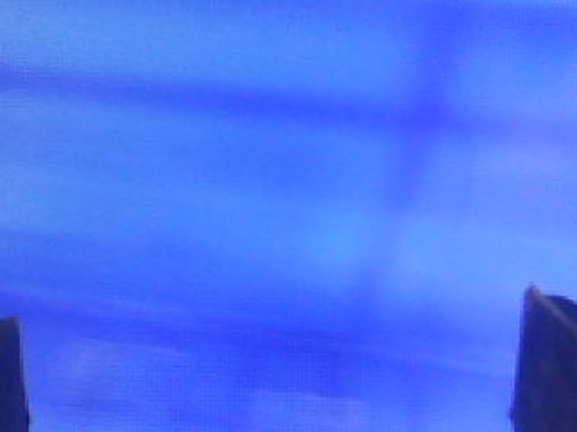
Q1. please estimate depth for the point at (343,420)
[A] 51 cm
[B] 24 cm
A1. B

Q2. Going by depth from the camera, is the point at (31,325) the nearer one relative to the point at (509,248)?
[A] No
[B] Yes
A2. A

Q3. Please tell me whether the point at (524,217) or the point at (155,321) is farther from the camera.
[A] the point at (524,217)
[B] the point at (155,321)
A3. B

